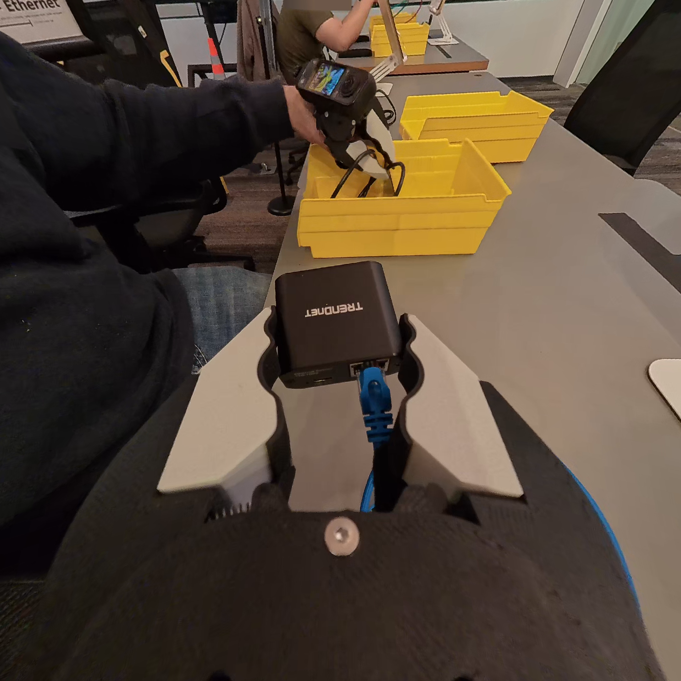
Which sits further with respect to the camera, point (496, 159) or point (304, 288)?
point (496, 159)

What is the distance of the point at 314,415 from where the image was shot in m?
0.300

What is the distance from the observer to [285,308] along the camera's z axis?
12.7 centimetres

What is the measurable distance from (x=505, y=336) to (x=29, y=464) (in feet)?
1.501

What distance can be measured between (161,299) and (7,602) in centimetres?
28.3

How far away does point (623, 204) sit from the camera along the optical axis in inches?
21.56

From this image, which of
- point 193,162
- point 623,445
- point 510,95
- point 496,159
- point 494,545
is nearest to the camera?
point 494,545

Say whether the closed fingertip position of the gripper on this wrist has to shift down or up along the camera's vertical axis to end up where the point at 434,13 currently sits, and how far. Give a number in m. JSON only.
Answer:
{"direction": "up", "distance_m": 1.801}

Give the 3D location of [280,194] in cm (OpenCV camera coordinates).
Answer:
(-45.4, -109.9, 215.6)

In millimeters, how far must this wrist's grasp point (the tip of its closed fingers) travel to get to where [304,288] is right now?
29

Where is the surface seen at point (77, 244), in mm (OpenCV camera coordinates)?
(-245, -89, 267)

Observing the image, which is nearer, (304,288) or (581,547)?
(581,547)

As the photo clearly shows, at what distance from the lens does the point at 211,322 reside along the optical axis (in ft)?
1.276

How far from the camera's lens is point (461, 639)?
3.9 cm

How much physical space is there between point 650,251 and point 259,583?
0.672 metres

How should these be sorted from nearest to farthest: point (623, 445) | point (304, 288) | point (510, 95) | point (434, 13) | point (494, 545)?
1. point (494, 545)
2. point (304, 288)
3. point (623, 445)
4. point (510, 95)
5. point (434, 13)

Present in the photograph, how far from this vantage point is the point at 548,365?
12.91 inches

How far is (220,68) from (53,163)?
11.577ft

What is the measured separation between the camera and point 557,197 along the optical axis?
0.574m

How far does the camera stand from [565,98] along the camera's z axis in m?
3.402

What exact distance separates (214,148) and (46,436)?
0.413 meters

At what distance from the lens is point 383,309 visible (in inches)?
4.90

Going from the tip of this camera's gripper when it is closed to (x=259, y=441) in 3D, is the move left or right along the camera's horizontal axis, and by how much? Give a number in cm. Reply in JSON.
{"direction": "left", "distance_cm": 2.0}

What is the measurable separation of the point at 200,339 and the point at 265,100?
0.351 meters

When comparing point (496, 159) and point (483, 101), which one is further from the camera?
point (483, 101)

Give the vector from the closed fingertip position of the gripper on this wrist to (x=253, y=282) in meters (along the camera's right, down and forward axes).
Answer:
(-0.141, -0.078, 0.306)

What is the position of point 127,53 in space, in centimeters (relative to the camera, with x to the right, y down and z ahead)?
(-76.8, -103.6, 103.0)
